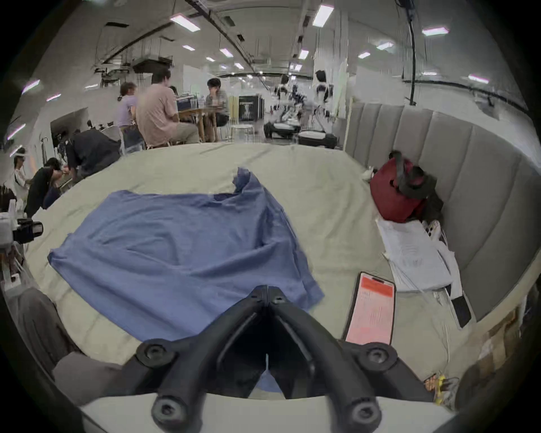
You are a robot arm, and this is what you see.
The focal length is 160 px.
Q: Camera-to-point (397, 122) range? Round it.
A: about 42 centimeters
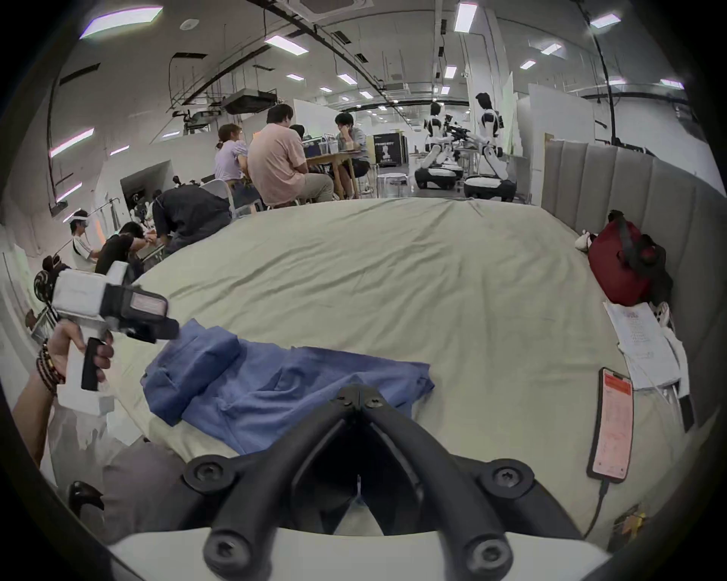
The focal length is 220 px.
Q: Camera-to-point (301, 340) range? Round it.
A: about 31 centimeters
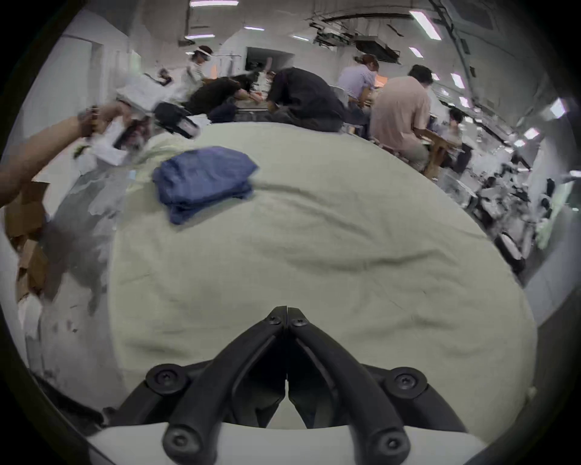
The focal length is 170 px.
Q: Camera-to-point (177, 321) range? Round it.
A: about 15 centimeters
